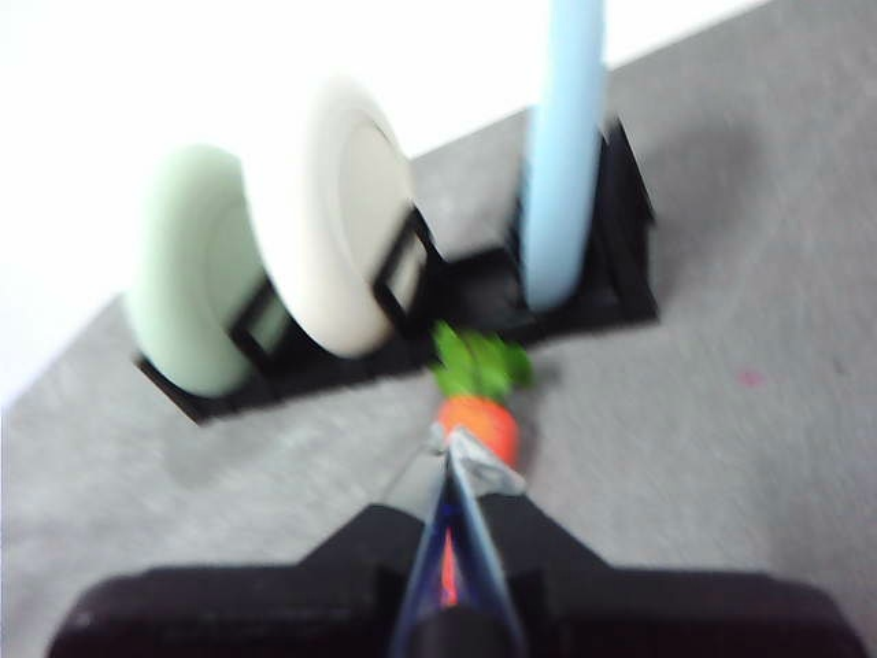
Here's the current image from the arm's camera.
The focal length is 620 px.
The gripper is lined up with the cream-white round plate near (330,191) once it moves 71 millimeters to the left and 13 millimeters up.
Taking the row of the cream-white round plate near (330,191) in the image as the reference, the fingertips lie below it.
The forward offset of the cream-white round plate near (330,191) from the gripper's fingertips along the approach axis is 266 millimeters.
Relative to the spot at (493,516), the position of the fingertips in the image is higher.
